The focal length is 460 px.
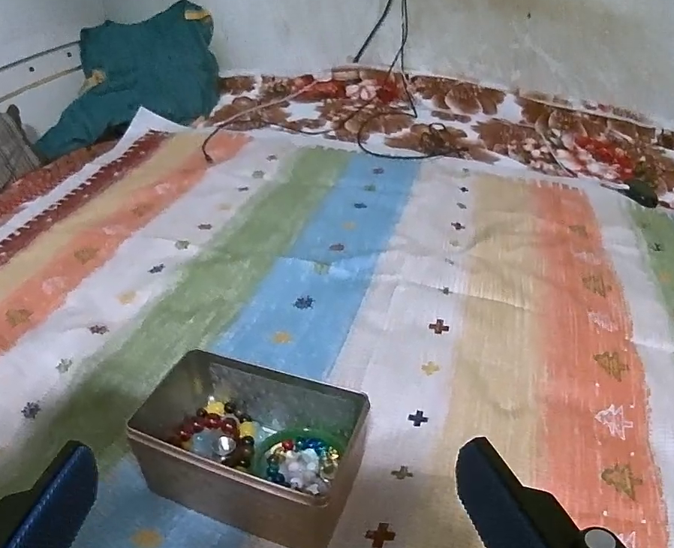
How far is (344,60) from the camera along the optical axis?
3.667 feet

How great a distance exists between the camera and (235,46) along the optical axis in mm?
1176

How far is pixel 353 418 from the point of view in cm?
31.4

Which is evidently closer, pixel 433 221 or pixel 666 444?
pixel 666 444

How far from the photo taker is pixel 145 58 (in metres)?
1.064

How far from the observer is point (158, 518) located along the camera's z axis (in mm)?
267

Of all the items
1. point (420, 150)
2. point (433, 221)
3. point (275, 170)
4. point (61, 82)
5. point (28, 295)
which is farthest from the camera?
point (61, 82)

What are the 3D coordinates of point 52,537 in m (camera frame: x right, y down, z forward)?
(-0.057, 0.053, 0.070)

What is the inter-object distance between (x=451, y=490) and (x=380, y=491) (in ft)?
0.172

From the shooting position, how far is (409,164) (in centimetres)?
79.5

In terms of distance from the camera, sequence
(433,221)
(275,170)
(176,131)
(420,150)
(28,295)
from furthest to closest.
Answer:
(176,131), (420,150), (275,170), (433,221), (28,295)

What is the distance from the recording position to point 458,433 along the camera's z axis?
13.63 inches

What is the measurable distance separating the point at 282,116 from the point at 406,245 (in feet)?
1.854

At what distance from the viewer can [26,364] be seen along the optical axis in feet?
1.268

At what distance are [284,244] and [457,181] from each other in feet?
1.112

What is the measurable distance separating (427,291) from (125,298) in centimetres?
33.5

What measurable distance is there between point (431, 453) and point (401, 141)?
0.701 metres

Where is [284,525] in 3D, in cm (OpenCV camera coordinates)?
(-2.9, 15.1, 24.7)

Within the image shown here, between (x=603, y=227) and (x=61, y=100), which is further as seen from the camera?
(x=61, y=100)

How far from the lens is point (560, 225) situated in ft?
2.096

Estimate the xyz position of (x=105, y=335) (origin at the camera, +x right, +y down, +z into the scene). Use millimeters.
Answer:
(-236, 60, 428)

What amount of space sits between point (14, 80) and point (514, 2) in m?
1.261

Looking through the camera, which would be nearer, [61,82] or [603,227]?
[603,227]
